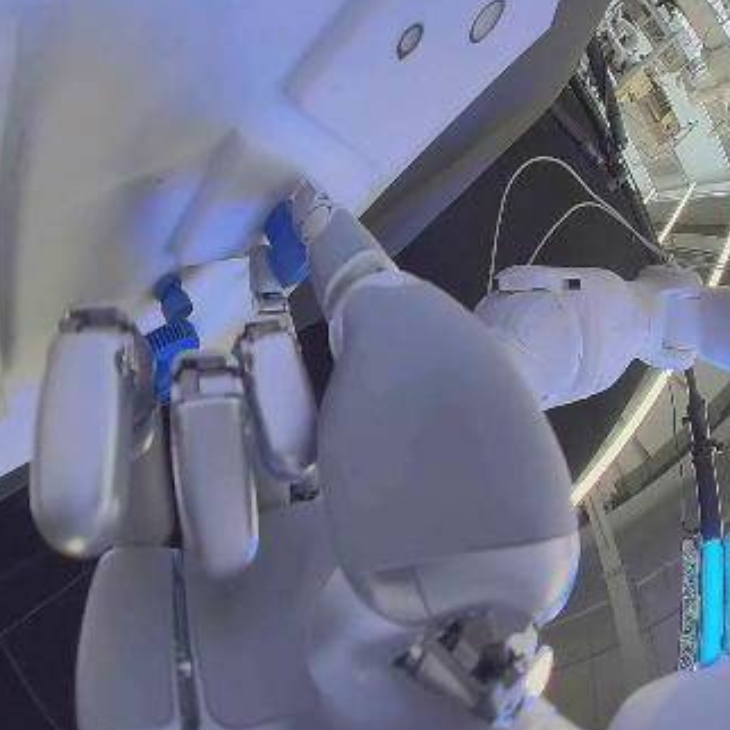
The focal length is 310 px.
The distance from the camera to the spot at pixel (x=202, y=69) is 54 millimeters.
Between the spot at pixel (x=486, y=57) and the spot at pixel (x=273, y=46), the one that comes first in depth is the spot at pixel (x=273, y=46).
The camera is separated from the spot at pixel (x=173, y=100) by 55 millimeters.
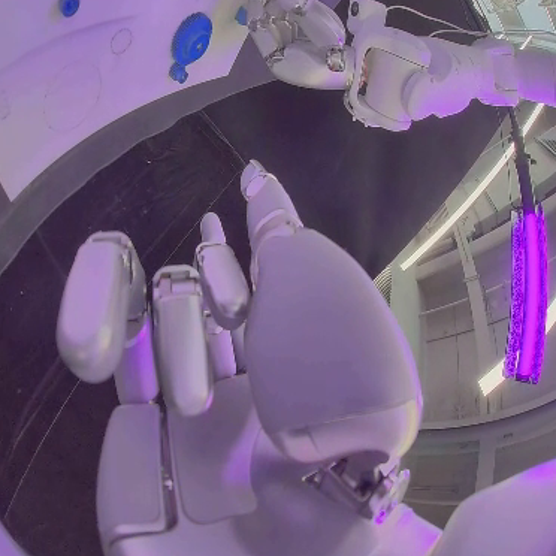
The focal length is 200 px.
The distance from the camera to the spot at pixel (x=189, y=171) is 736 millimeters.
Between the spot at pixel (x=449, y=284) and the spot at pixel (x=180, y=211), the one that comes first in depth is the spot at pixel (x=180, y=211).
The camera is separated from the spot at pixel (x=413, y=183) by 955 millimeters.
